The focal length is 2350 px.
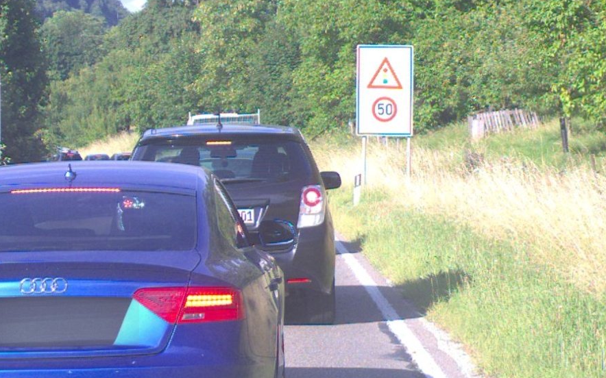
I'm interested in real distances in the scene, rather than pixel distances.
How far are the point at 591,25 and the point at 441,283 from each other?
28.9ft

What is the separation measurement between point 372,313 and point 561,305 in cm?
378

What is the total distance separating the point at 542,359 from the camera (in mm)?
14737

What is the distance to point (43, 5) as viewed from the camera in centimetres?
6167

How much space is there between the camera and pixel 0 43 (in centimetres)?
6048

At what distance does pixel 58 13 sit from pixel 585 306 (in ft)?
154

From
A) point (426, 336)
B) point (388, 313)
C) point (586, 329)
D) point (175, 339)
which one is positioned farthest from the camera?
point (388, 313)

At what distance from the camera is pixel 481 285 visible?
69.0 ft

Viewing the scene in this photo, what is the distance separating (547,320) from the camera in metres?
16.4

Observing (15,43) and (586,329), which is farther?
(15,43)

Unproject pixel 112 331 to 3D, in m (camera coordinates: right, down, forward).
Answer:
(-0.76, 0.56, 9.32)

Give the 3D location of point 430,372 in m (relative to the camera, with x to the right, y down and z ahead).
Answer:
(0.82, 1.17, 15.01)

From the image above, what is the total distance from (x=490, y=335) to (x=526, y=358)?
5.73 ft

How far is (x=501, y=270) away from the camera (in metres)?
21.8

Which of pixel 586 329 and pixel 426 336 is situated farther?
pixel 426 336

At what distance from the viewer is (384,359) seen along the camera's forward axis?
51.9 ft

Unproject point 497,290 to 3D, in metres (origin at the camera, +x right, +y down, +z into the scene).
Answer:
(1.63, 0.85, 19.67)

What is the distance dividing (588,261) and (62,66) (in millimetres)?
43789

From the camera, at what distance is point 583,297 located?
16.2 meters

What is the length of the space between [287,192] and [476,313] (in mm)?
1878

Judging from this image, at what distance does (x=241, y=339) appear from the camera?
30.3 feet

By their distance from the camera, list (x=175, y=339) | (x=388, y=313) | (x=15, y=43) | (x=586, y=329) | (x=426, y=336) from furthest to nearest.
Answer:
1. (x=15, y=43)
2. (x=388, y=313)
3. (x=426, y=336)
4. (x=586, y=329)
5. (x=175, y=339)
